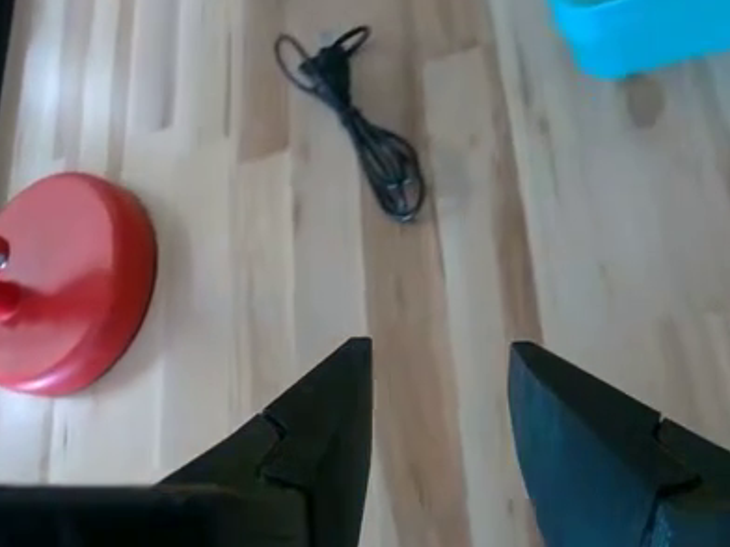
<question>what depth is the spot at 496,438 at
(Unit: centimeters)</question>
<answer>28 cm</answer>
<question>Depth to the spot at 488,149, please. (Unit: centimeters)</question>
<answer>32 cm</answer>
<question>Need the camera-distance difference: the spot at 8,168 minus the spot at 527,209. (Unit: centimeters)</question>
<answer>19 cm</answer>
